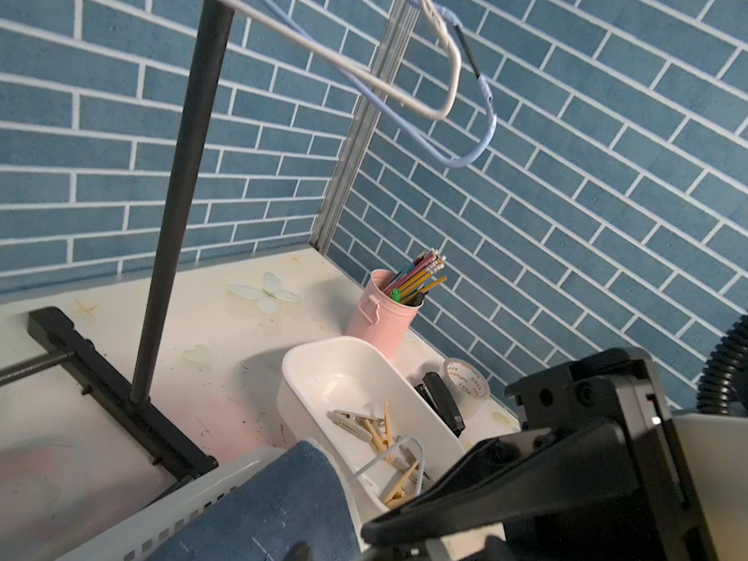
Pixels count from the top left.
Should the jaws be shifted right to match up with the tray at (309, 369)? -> no
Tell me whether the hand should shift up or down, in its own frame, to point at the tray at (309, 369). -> down
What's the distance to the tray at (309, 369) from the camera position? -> 52.2 cm
